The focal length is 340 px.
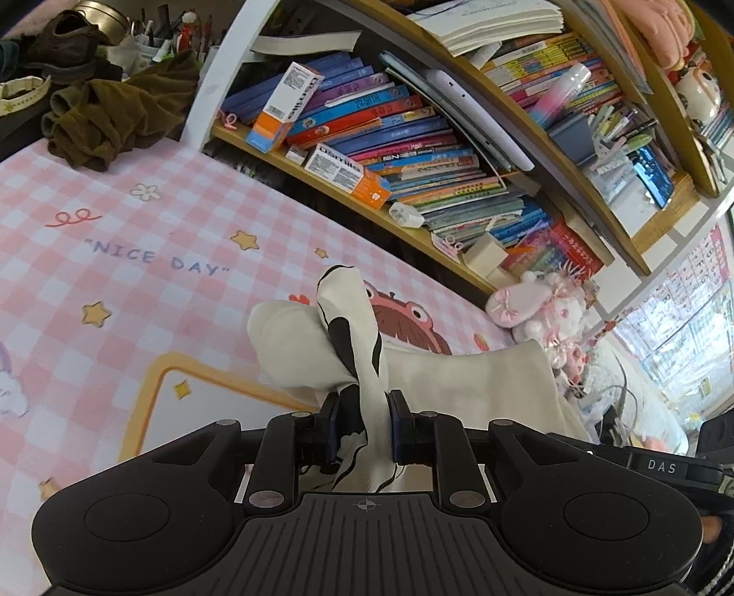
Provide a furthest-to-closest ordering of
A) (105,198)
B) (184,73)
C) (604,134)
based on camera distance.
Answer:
1. (604,134)
2. (184,73)
3. (105,198)

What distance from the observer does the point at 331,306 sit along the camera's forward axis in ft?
0.510

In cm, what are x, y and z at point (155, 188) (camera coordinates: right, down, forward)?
(-25.5, -15.3, 33.3)

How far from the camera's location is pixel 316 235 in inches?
18.58

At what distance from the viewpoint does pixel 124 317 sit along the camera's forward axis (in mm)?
225

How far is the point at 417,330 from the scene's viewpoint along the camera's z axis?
1.533ft

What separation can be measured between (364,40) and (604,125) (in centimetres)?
44.2

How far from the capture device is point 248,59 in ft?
1.265

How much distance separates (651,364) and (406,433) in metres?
1.936

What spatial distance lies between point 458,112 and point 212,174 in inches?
15.05

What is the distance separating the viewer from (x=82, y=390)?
17.0 centimetres

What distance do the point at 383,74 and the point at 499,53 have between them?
202 millimetres

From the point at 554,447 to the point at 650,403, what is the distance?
178.9cm

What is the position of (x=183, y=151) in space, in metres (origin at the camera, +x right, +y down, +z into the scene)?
(-0.276, -0.247, 0.416)

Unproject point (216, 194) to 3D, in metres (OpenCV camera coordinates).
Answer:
(-0.198, -0.159, 0.398)

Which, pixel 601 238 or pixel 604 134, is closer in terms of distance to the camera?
pixel 604 134

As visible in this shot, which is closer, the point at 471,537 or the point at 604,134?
the point at 471,537

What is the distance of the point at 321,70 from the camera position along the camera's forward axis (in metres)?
0.445

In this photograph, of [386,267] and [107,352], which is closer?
[107,352]

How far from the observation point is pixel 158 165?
0.363 metres

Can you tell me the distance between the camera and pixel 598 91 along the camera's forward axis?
417 millimetres

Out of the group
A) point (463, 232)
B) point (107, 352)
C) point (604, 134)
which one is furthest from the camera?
point (463, 232)

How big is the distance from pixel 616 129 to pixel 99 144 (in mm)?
776
